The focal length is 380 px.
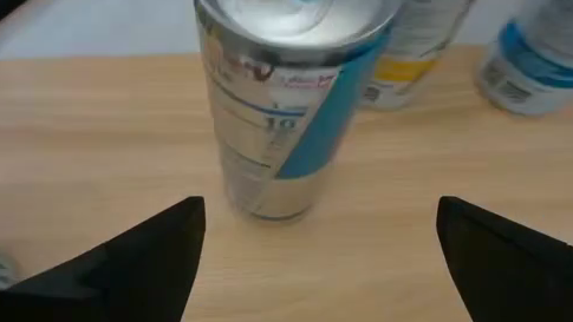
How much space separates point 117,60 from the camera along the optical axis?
9.57 inches

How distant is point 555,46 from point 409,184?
104 mm

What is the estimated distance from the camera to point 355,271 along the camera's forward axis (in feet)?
0.647

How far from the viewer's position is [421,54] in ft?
0.625

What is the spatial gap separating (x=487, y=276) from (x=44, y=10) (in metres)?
0.372

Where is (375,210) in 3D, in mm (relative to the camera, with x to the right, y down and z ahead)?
(49, 27, 212)

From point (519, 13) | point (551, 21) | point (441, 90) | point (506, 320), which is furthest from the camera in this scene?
point (441, 90)

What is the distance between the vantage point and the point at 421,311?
0.626ft

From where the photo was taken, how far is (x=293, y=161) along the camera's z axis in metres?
0.133

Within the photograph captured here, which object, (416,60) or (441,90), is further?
(441,90)

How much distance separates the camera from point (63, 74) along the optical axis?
235 mm

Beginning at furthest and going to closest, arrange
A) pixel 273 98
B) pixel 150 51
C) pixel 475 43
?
pixel 475 43 > pixel 150 51 > pixel 273 98

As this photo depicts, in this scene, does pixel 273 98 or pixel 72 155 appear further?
pixel 72 155

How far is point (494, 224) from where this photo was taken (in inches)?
3.37

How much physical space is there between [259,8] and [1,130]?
0.664ft

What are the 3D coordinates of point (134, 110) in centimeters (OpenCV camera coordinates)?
(-9.2, -3.1, 22.9)

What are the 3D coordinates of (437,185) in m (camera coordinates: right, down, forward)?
(0.087, 0.014, 0.221)

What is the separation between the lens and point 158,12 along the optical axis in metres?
0.324

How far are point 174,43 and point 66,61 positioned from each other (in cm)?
9.3

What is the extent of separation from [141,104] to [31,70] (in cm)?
7.5

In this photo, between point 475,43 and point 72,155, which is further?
point 475,43

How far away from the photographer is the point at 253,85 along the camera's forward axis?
0.099m

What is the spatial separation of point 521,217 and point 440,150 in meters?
0.057
